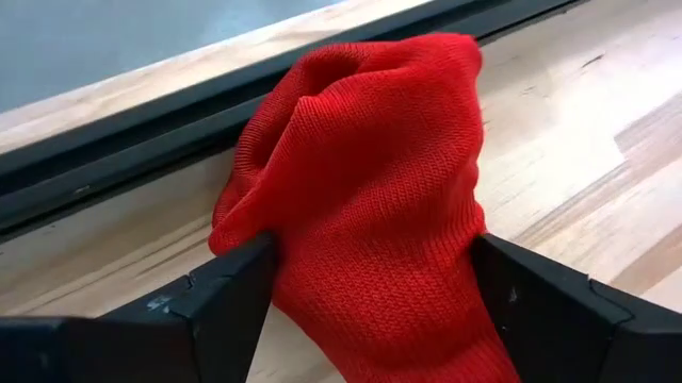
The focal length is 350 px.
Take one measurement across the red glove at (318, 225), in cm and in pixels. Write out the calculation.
True size ≈ 8.3 cm
Endpoints: (207, 239), (480, 207)
Size in the image = √((480 − 207)² + (239 − 207)²) = 275 px
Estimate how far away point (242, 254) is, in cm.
8.8
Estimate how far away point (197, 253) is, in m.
0.12
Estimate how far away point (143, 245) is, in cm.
11.7
